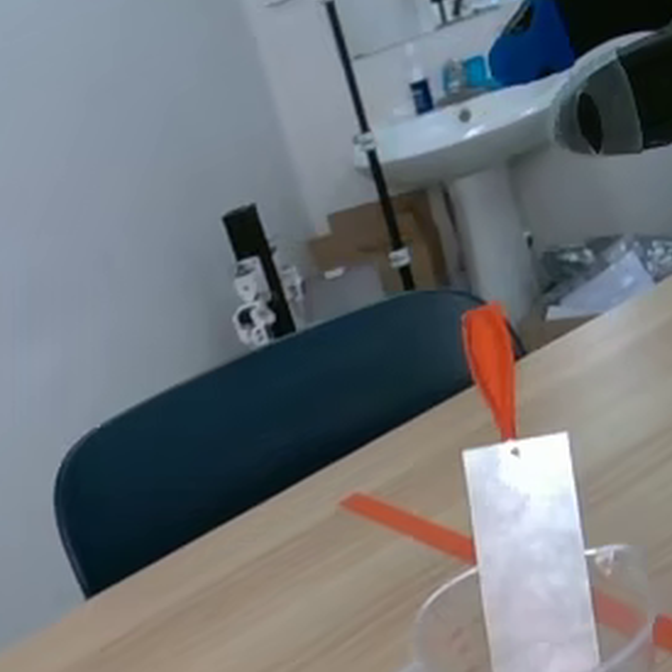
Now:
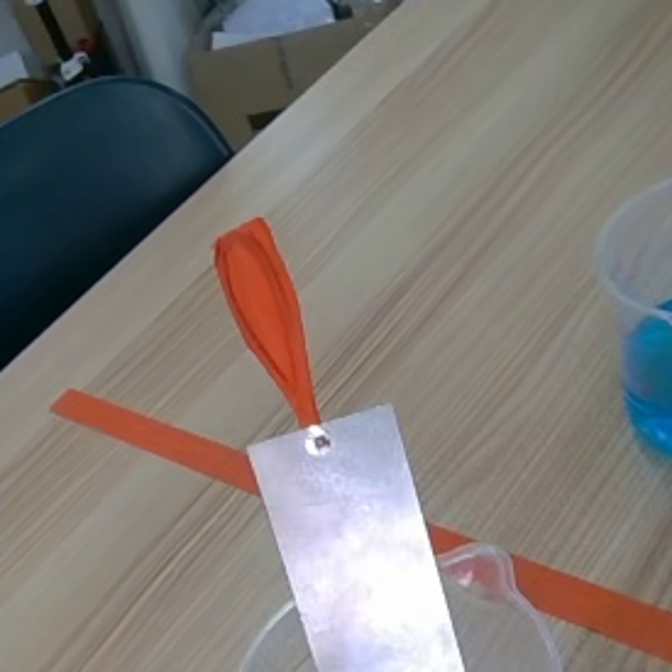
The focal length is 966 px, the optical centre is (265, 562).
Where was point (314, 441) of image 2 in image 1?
[510, 451]
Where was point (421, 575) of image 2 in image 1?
[573, 559]
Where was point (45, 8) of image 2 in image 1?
[406, 272]
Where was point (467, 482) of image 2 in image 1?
[659, 571]
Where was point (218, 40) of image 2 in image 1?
[552, 312]
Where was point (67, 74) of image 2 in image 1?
hidden
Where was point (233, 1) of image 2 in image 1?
[571, 283]
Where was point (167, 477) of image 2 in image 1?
[415, 552]
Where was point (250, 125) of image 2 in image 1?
hidden
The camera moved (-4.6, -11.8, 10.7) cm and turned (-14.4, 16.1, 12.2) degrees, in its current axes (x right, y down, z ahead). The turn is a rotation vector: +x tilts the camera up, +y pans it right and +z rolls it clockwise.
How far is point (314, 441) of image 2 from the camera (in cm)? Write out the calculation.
Same point in image 1: (510, 451)
Lens distortion: small
Without the rotation = (510, 451) rotated by (14.4, -16.1, -12.2) degrees = (184, 176)
Shift in y = 176 - 441 = -265 px
Pixels from centre = 176 - 562 = -386 px
Depth = (focal length * move down - pixels from centre * move ahead) / shift = (966 * (-11.8) - (-386) * 10.7) / (-265) = (-11398.8 - (-4130.2)) / (-265) = -7268.6 / (-265) = 27.4 cm
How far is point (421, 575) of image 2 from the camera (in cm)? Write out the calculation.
Same point in image 1: (573, 559)
Lens distortion: small
Without the rotation = (573, 559) rotated by (14.4, -16.1, -12.2) degrees = (265, 280)
Shift in y = 280 - 575 = -295 px
Pixels from centre = 280 - 562 = -282 px
Depth = (focal length * move down - pixels from centre * move ahead) / shift = (966 * (-11.8) - (-282) * 10.7) / (-295) = (-11398.8 - (-3017.4)) / (-295) = -8381.4 / (-295) = 28.4 cm
